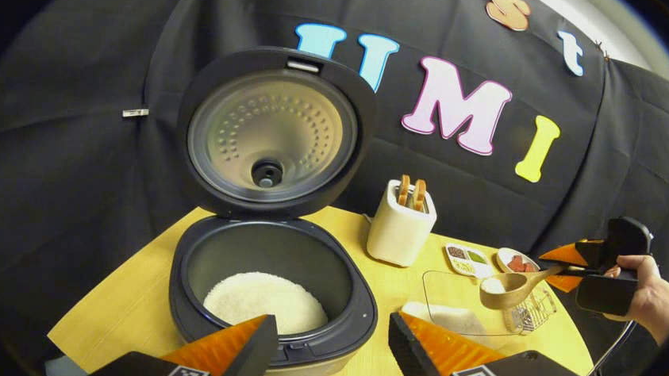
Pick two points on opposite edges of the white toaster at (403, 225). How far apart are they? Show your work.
Actual size ≈ 13.3 cm
Opposite edges: (375, 214), (428, 235)
Apparent size = √((428 − 375)² + (235 − 214)²) = 57 px
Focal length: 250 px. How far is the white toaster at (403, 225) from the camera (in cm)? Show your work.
Depth = focal length × actual size / apparent size = 250 × 13.3 / 57 = 58.3 cm
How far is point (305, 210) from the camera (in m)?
0.376
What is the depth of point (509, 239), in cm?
90.1
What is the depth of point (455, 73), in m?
0.667
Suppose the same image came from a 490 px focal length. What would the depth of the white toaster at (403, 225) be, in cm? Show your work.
Depth = focal length × actual size / apparent size = 490 × 13.3 / 57 = 114.3 cm
